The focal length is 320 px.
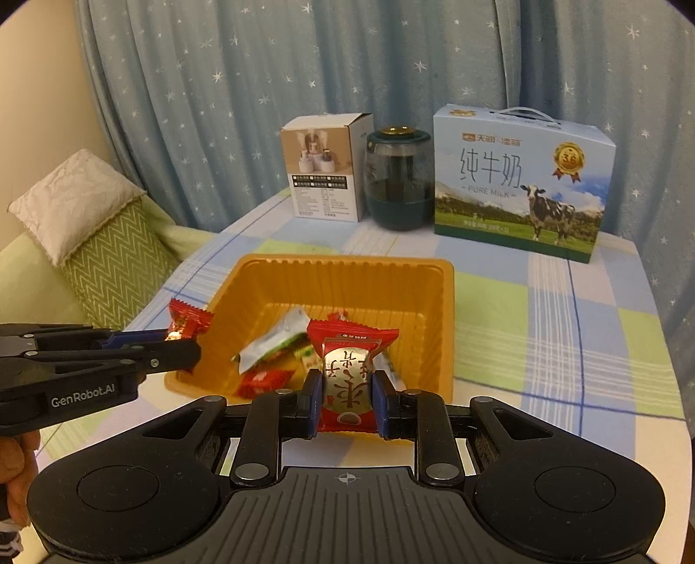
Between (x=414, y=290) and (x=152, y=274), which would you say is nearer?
(x=414, y=290)

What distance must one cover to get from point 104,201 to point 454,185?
1081 mm

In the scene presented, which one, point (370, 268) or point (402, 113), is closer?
point (370, 268)

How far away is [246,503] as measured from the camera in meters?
0.047

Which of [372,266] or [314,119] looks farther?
[314,119]

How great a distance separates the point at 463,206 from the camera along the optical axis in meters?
0.470

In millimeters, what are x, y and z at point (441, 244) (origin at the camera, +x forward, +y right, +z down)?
(502, 152, -88)

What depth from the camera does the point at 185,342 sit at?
171mm

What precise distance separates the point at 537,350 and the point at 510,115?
336mm

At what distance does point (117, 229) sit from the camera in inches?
35.80

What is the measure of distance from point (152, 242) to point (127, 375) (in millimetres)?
1126

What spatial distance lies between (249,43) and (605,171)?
82.4cm

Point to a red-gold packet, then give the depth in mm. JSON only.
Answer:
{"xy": [347, 382], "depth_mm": 131}

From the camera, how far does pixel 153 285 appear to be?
102.3 centimetres

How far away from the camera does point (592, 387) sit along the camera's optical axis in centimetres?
27.3

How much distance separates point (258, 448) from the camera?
65 mm

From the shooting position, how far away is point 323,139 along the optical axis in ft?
1.625

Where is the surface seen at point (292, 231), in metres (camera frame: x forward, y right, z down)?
(0.588, -0.099, -0.127)
